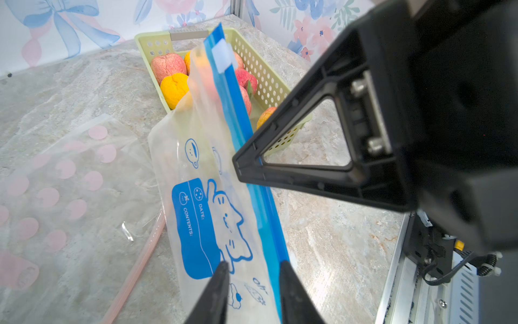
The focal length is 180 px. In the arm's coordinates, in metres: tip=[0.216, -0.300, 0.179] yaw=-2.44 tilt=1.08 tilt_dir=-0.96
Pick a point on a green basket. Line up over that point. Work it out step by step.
Green basket: pixel (153, 43)
Spot straight below the gripper: (233, 286)
Error right in the picture ≈ -0.182 m
Error up in the picture ≈ 0.364 m
Picture right, in the arm's axes = (cos(yaw), sin(yaw)) = (cos(-2.44), sin(-2.44)) = (-0.764, -0.645)
Picture up, in the arm's axes = (-sin(yaw), cos(yaw)) = (0.645, -0.764)
Move = error right · picture right + error up · picture up = -0.182 · (-0.764, -0.645) + 0.364 · (0.645, -0.764) = (0.374, -0.161) m
New position = tip + move = (0.216, -0.300) + (0.374, -0.161) = (0.590, -0.461) m
Distance to move = √(0.374² + (-0.161)²) = 0.407 m
Already lined up (within 0.02 m)? 0.407 ≥ 0.02, so no
